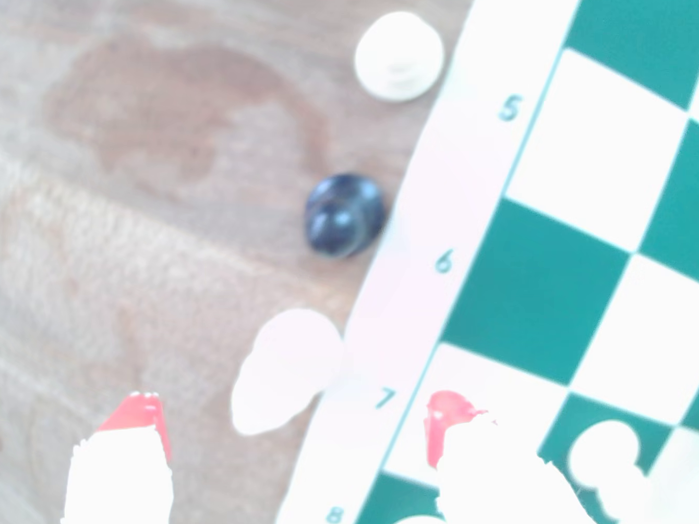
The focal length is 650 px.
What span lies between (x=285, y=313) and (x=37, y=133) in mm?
84

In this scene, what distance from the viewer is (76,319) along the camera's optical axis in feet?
0.529

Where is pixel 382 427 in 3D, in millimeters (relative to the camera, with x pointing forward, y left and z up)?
(157, -8, -42)

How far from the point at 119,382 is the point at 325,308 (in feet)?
0.203

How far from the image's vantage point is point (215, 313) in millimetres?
157

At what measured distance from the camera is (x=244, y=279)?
0.508 ft

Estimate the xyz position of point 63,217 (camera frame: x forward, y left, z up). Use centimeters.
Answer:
(15.6, 7.6, 1.2)

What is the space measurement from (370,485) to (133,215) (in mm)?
93

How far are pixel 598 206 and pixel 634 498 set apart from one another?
80mm

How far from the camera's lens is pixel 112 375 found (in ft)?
0.536

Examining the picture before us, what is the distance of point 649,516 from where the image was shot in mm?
158

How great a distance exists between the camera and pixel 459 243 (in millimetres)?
147

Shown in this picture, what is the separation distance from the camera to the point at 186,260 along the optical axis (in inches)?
6.11

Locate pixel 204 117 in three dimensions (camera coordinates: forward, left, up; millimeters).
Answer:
(147, 35, 35)

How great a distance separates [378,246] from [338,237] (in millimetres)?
17

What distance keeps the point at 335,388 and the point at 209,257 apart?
0.146 feet

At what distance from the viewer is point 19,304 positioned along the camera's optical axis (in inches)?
6.39

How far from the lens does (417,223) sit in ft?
0.483
